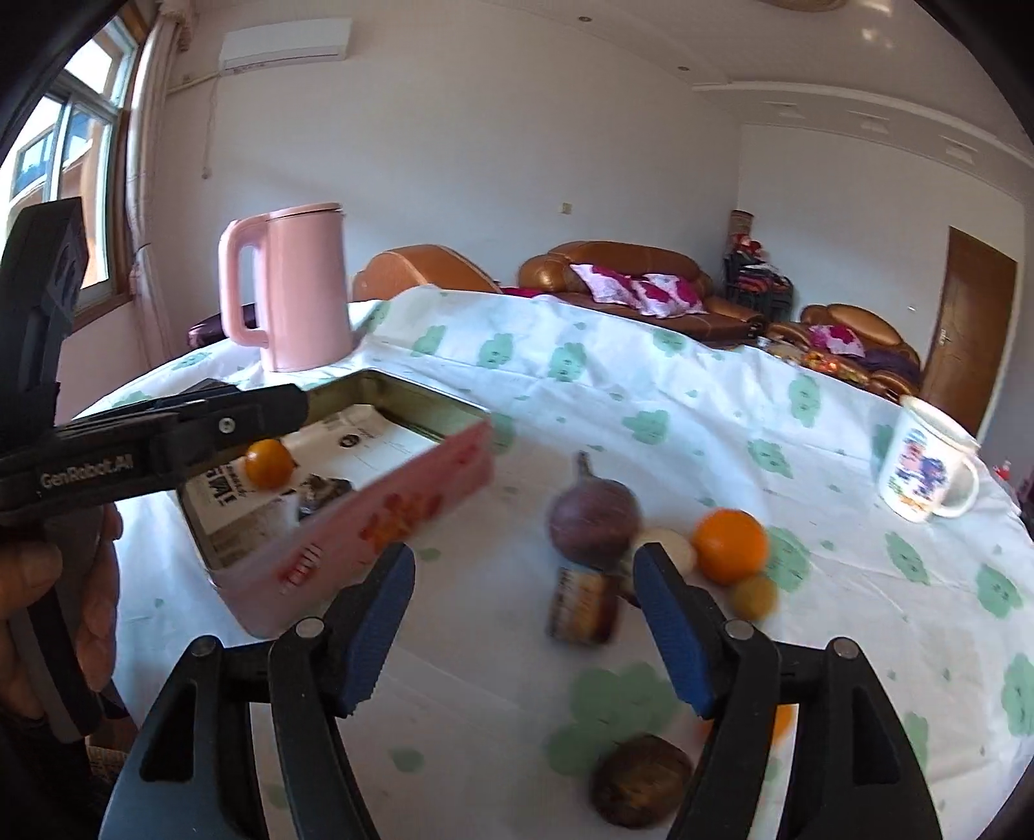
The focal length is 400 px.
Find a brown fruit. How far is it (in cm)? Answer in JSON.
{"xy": [594, 520], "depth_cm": 19.1}
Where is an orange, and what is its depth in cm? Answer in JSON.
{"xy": [730, 541], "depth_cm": 19.1}
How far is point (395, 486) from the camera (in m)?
0.203
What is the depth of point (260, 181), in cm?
153.0
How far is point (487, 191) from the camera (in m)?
2.322
